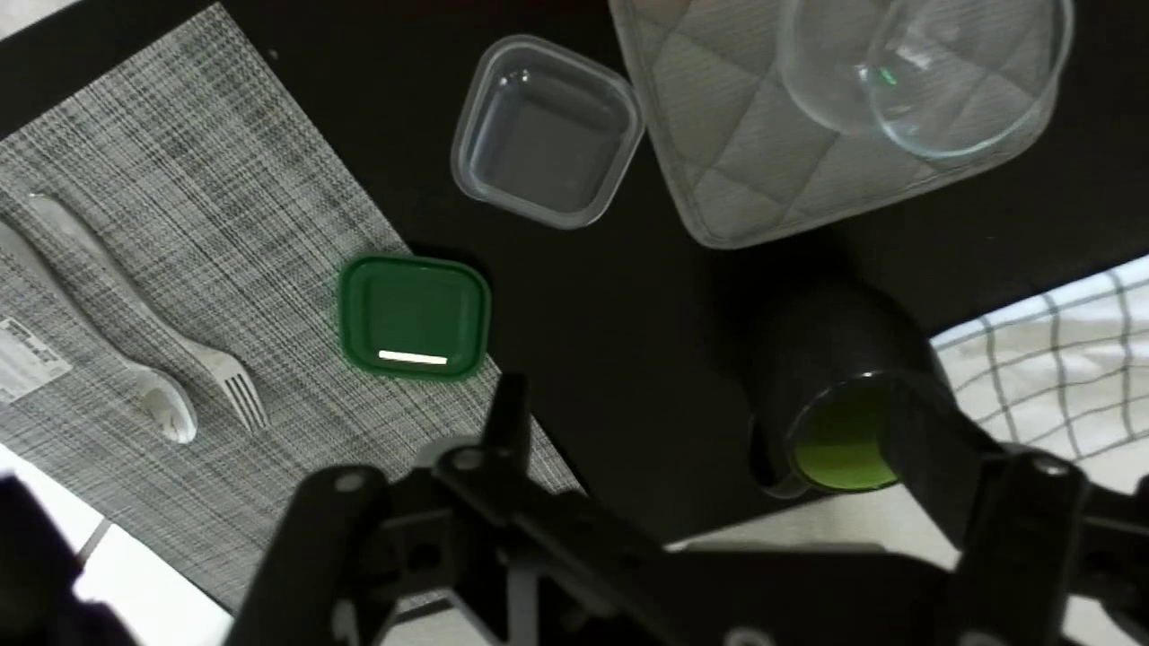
how wide would u say the green lid at pixel (413, 299) is
Answer: 9.2 cm
What's the depth of the green lid at pixel (413, 299) in this frame?
Answer: 40.6 cm
